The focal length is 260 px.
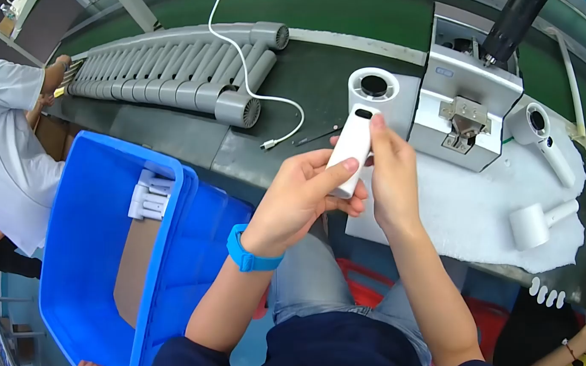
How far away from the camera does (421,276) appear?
24.1cm

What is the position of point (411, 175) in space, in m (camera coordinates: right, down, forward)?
(0.119, -0.010, 0.247)

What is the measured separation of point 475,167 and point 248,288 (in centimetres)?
34.1

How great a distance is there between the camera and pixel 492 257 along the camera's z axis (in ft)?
0.926

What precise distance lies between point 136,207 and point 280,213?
746mm

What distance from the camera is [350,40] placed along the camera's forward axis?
44.6 centimetres

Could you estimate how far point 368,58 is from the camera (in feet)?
1.383

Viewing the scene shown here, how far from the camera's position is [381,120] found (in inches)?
10.01

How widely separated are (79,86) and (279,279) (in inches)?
35.30

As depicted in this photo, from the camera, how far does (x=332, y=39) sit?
453 millimetres

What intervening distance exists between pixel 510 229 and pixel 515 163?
0.109 meters

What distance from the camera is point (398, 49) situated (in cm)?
41.4

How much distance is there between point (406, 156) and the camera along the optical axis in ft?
0.816

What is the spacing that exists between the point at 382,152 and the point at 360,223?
12.8 centimetres

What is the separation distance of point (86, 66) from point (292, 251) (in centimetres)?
100.4

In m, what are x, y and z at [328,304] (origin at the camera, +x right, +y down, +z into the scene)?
(0.071, 0.244, 0.485)

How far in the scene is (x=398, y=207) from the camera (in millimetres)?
238

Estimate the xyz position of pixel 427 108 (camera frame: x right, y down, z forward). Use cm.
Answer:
(16.6, -9.6, 28.8)
